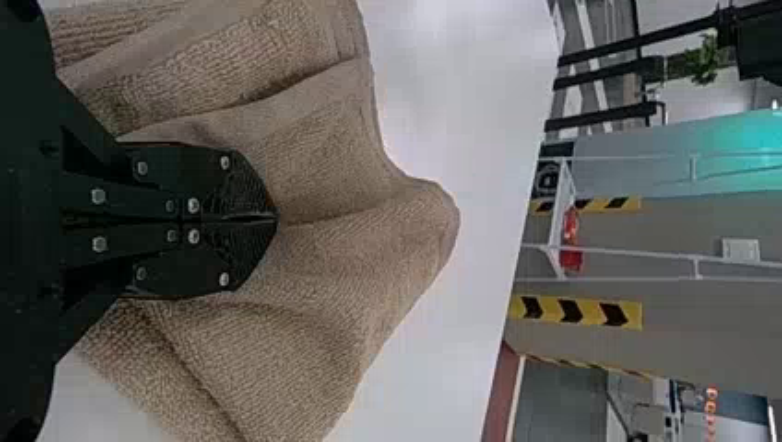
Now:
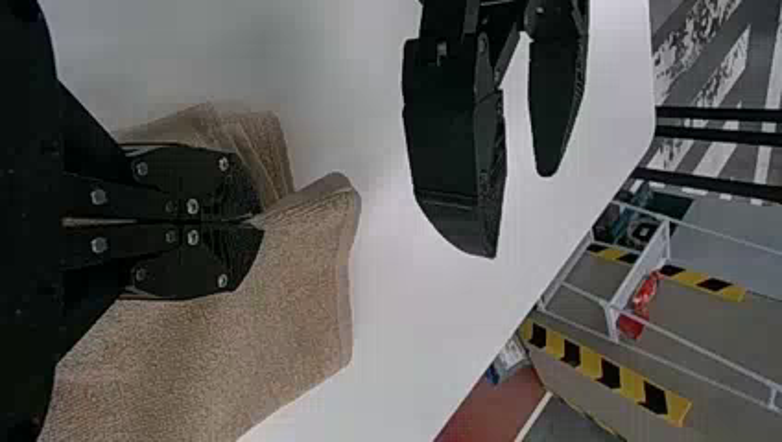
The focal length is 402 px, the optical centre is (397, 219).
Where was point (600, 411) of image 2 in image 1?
[572, 350]
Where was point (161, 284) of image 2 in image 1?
on the gripper
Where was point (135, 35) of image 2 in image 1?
out of view
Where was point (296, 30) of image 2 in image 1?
out of view
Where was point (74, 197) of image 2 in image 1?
on the gripper
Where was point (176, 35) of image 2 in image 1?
out of view
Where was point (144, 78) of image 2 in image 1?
out of view
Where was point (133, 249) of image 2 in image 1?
on the gripper
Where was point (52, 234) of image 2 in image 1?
on the gripper
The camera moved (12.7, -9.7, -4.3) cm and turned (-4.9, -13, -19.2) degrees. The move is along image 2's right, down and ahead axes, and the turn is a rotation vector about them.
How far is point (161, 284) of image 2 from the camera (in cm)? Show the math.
Match in image 1: it moves with the camera, so can't triangulate
Depth: about 15.6 cm
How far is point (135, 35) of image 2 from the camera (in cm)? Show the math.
Match in image 1: out of view, so can't triangulate
Depth: about 20.9 cm
